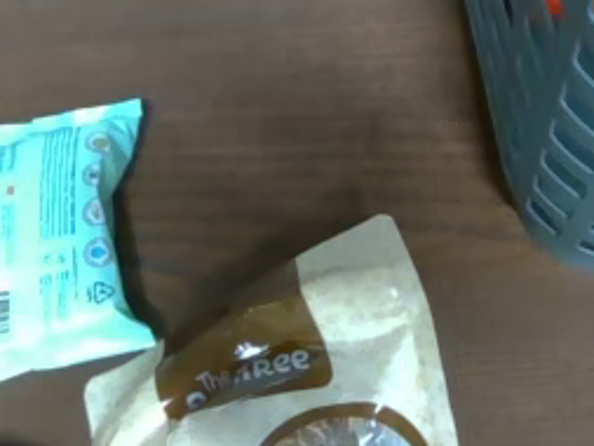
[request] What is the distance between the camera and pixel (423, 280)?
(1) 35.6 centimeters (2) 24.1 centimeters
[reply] 1
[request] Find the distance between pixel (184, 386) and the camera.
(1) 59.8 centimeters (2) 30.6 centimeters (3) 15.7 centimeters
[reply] 2
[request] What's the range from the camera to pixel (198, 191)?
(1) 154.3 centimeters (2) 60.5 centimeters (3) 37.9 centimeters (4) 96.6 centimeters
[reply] 3
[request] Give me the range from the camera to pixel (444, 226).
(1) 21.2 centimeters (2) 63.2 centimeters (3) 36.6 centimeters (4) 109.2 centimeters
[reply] 3
